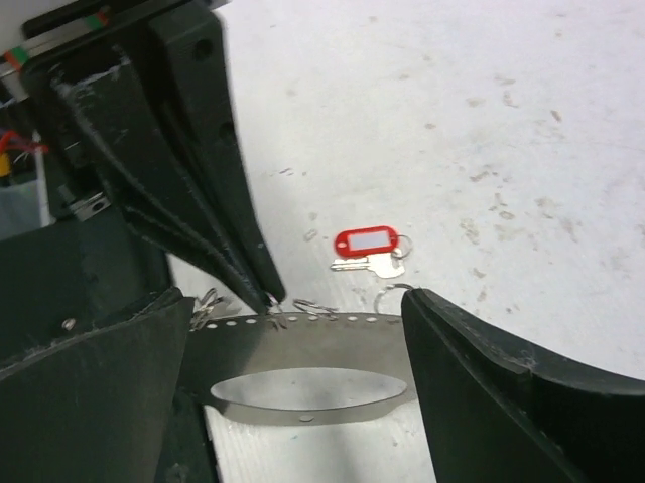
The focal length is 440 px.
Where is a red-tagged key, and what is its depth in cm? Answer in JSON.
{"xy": [361, 242], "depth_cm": 33.5}
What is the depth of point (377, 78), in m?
0.399
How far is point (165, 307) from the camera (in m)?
0.124
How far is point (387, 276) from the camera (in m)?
0.325
